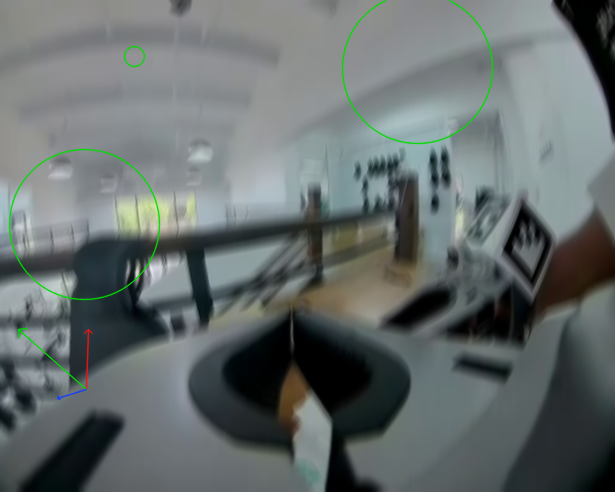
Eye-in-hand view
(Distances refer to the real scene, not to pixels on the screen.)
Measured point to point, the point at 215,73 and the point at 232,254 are 336 centimeters apart.
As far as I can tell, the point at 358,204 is 410 centimeters from the camera.
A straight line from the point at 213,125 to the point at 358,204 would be 437 centimeters long.
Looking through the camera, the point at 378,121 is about 274 centimeters away.
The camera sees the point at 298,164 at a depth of 338 centimeters.
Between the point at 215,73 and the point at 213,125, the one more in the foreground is the point at 215,73.
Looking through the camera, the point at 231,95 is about 295 centimeters away.
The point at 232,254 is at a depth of 201 centimeters.
